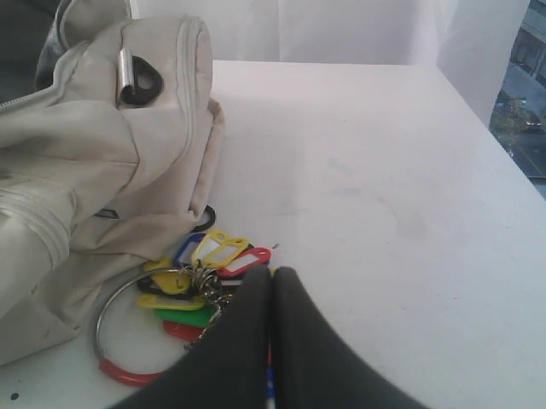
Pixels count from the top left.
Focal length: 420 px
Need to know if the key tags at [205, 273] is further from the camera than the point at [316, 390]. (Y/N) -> Y
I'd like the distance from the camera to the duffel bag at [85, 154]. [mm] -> 240 mm
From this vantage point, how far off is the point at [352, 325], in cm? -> 29.8 cm
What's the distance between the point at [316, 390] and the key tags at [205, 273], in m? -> 0.240 m
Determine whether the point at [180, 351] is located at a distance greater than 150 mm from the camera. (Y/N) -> Y
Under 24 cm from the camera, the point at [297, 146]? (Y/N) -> N
